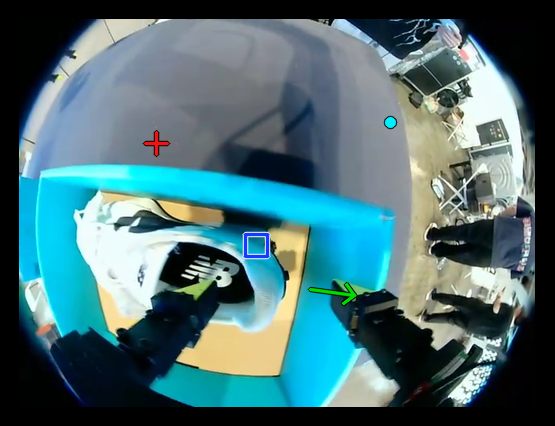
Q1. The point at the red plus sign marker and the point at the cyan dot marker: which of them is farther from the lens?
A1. The point at the cyan dot marker

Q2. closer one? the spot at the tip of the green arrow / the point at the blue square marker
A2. The spot at the tip of the green arrow

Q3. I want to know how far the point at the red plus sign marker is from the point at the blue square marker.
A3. 21.6 centimetres

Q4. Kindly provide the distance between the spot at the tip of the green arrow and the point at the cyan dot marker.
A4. 37.8 centimetres

